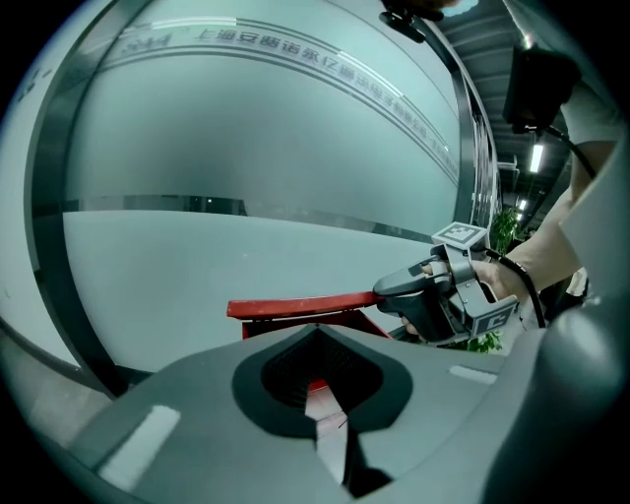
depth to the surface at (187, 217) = 29.6 cm.
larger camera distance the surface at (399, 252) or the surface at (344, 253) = The surface at (399, 252).
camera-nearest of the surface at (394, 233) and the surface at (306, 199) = The surface at (306, 199).
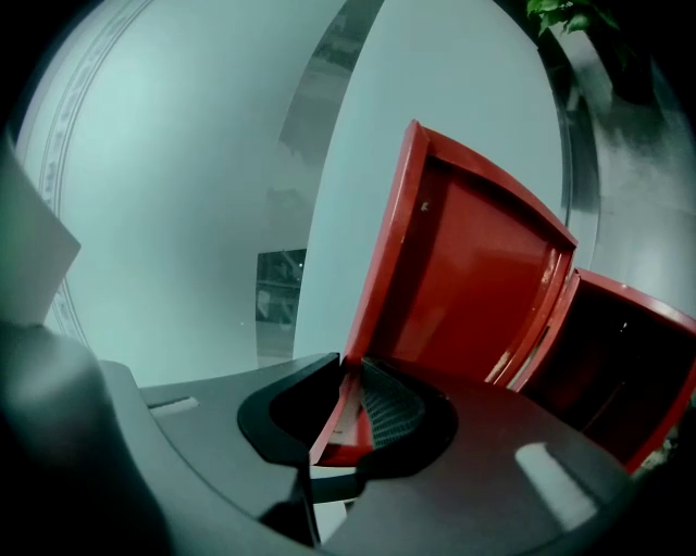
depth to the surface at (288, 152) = 12.3 cm.
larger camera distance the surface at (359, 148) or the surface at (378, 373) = The surface at (359, 148).
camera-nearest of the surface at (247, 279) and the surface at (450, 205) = The surface at (450, 205).
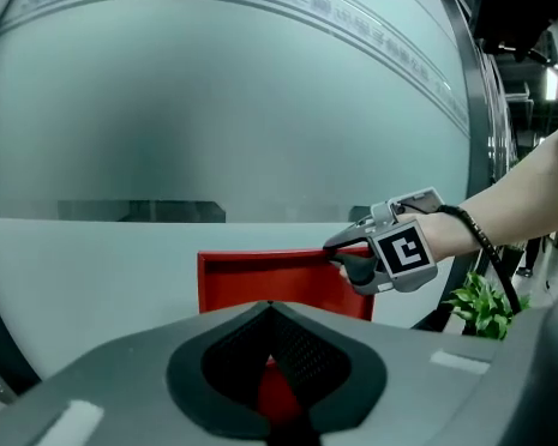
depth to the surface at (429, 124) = 50.4 cm.
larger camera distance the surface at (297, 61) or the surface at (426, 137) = The surface at (426, 137).
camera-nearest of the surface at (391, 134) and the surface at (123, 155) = The surface at (123, 155).
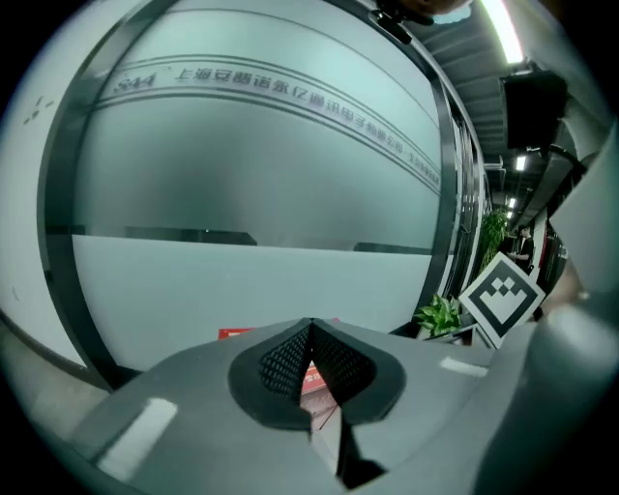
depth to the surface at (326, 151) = 43.2 cm.
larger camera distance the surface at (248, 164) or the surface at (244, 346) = The surface at (248, 164).
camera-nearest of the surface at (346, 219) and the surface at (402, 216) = The surface at (346, 219).
